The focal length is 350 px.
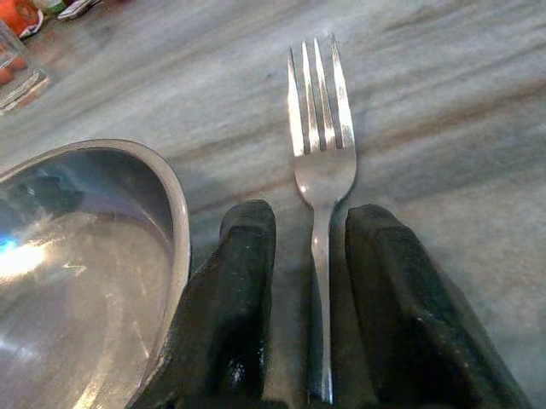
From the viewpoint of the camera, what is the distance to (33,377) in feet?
0.37

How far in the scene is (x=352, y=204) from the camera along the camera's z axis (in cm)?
11.4

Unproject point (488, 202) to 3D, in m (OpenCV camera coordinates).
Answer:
(0.057, 0.001, 0.091)

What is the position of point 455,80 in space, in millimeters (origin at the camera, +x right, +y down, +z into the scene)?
(65, -42, 122)

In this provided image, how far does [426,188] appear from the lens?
0.327 feet

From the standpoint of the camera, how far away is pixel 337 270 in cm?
10.1

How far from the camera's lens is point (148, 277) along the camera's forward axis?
120mm

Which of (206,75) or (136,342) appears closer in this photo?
(136,342)

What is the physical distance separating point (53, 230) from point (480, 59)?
0.18 meters

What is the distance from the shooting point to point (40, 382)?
4.39 inches

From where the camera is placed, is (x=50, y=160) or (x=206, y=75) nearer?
(x=50, y=160)

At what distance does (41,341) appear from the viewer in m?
0.12

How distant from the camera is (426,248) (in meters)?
0.09

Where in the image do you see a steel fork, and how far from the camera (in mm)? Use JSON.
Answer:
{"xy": [325, 176], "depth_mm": 118}

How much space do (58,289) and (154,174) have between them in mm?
68

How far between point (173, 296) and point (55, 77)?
289mm

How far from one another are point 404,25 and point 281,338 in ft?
0.47

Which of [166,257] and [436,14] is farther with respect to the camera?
[436,14]
